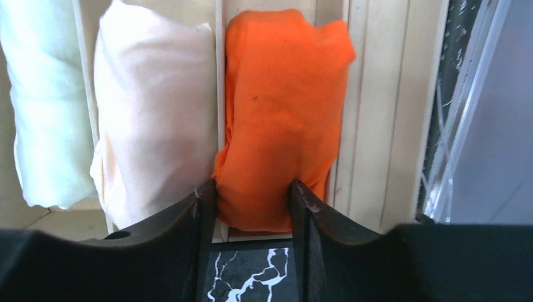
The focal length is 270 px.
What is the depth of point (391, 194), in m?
0.20
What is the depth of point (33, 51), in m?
0.12
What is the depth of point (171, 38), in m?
0.13
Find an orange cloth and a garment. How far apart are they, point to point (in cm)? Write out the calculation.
Orange cloth: at (289, 58), depth: about 12.1 cm
Garment: at (154, 53), depth: about 12.7 cm
Offset in the image plane: about 6.3 cm
Depth offset = 12.7 - 12.1 = 0.6 cm
Straight-line distance = sqrt(offset in the image plane^2 + depth offset^2) = sqrt(6.3^2 + 0.6^2) = 6.3 cm
